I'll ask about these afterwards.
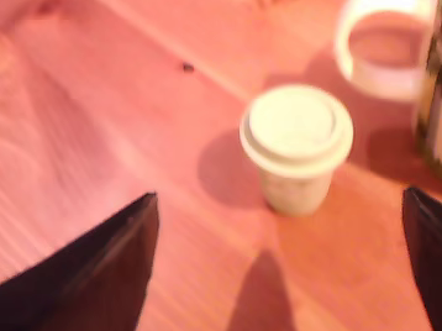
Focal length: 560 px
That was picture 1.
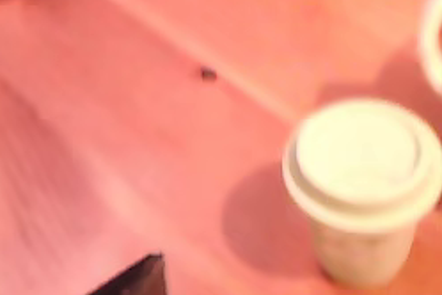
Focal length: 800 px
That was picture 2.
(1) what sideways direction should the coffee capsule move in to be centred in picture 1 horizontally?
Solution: left
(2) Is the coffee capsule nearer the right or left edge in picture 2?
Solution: right
